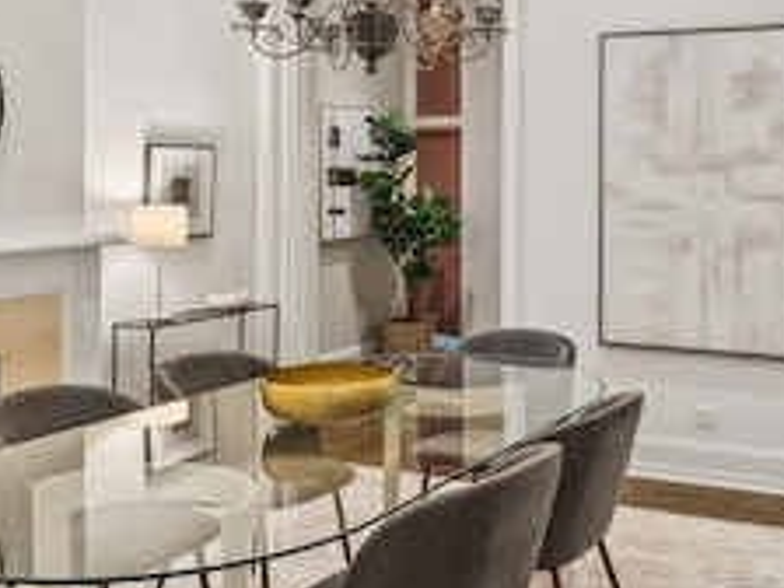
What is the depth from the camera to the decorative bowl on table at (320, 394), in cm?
292.6
